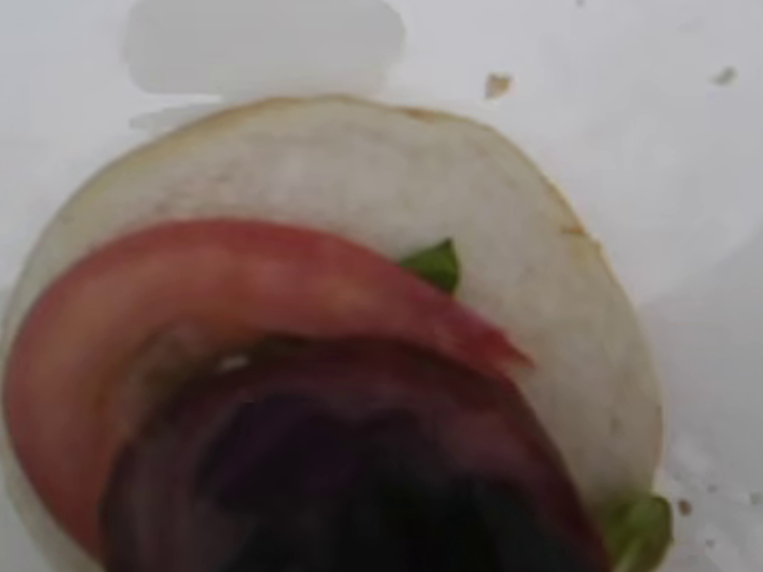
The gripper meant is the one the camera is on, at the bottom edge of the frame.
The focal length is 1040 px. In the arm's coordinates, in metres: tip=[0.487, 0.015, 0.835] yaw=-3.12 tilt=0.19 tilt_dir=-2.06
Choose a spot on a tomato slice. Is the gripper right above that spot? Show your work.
Tomato slice: at (174, 295)
Going straight down, the gripper lands at: (409, 560)
Error right in the image ≈ -0.027 m
Error up in the image ≈ 0.029 m
Image right, in the arm's axes = (cos(yaw), sin(yaw)) = (cos(-3.12), sin(-3.12)) = (-1.000, -0.022)
Image up, in the arm's axes = (-sin(yaw), cos(yaw)) = (0.022, -1.000)
Move = error right × image right + error up × image up = -0.027 × (-1.000, -0.022) + 0.029 × (0.022, -1.000) = (0.028, -0.028) m
New position = tip + move = (0.487, 0.015) + (0.028, -0.028) = (0.515, -0.013) m
Length of the move = √(0.028² + (-0.028)²) = 0.040 m
Lined up (within 0.02 m)? 0.040 ≥ 0.02, so no
